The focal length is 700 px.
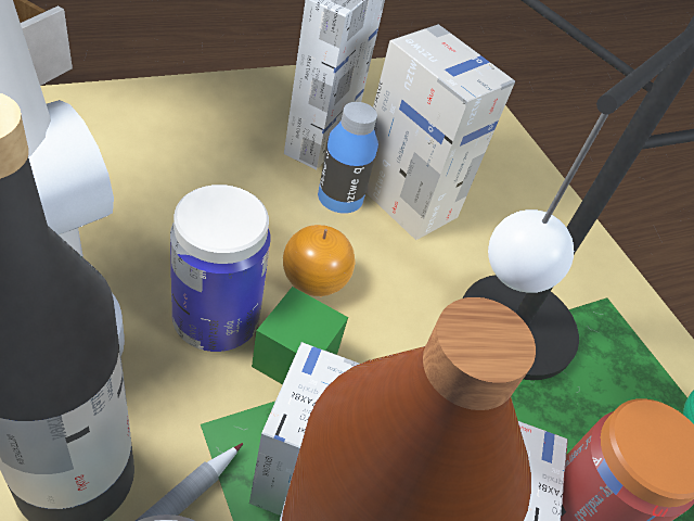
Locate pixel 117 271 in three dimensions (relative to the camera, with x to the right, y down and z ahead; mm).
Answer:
(-191, 9, 580)

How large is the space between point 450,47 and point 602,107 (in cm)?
32.6

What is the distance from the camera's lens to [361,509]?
23.2 cm

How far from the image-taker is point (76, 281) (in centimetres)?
30.8

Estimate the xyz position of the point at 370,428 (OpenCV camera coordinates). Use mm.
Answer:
(8, 55, 230)

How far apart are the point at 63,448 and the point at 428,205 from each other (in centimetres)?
37.8

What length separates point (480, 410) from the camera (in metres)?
0.207

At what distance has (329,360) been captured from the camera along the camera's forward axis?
0.434m

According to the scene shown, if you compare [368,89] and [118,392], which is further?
[368,89]

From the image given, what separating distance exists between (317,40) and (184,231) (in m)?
0.238

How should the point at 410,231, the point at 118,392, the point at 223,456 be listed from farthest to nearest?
1. the point at 410,231
2. the point at 223,456
3. the point at 118,392

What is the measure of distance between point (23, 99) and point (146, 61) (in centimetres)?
155.7

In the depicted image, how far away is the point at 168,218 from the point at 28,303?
34.4cm

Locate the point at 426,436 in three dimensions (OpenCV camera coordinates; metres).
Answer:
(0.025, 0.055, 0.216)

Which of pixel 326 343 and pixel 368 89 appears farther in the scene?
pixel 368 89

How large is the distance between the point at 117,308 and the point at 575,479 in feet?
1.103

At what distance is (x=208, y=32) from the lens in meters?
1.948

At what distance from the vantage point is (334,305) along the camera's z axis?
597mm

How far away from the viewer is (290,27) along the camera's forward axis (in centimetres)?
203.5

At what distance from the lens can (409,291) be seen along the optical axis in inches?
24.48

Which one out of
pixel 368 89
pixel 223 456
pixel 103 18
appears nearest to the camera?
pixel 223 456

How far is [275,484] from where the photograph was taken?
0.438m

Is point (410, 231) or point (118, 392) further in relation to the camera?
point (410, 231)
